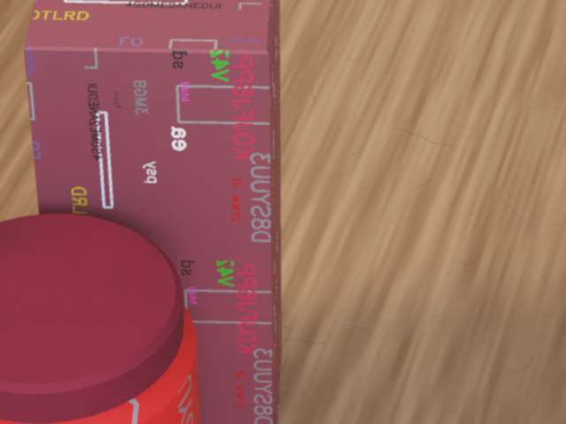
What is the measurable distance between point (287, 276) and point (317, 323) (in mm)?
29

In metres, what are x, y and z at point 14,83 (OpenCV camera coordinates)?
(-0.113, -0.054, 0.946)

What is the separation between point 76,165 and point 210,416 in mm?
108

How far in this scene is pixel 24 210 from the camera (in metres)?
0.879

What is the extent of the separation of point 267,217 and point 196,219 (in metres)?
0.021

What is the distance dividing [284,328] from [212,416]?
104 mm

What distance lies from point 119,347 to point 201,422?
0.117 meters

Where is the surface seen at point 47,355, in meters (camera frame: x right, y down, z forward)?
(-0.065, 0.039, 0.615)

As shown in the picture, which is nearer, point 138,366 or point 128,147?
point 138,366

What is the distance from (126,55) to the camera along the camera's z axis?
0.638 metres

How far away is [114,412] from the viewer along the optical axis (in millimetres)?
620

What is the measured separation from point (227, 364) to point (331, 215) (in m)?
0.174

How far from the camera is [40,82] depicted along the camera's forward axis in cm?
64.5

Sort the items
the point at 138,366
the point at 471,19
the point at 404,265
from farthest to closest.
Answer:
the point at 471,19
the point at 404,265
the point at 138,366

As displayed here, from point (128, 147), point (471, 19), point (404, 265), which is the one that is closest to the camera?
point (128, 147)

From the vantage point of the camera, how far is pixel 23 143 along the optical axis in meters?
0.913

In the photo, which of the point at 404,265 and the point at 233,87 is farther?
the point at 404,265

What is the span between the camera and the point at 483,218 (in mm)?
874

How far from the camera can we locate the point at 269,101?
647 mm

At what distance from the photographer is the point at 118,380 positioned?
61.2 cm

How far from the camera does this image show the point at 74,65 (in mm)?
641

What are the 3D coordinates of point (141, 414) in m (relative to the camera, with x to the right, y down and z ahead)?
(-0.039, 0.056, 0.623)

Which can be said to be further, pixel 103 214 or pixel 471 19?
pixel 471 19
